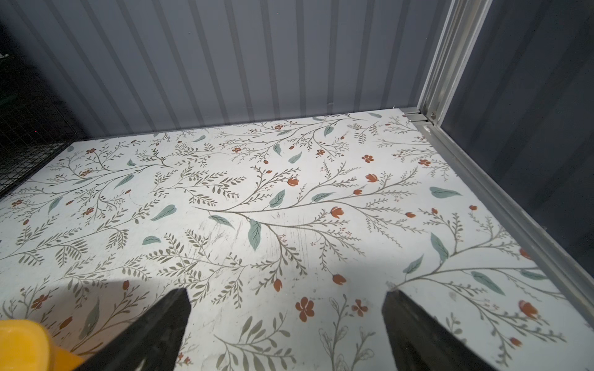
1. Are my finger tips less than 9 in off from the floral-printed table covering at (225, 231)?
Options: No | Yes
Yes
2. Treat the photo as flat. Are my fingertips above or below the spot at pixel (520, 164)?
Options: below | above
below
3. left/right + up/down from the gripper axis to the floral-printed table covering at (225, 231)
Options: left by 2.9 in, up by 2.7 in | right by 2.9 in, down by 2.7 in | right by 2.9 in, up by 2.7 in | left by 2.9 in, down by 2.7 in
left by 2.9 in, down by 2.7 in
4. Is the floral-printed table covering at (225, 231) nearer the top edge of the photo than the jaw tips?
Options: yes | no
yes
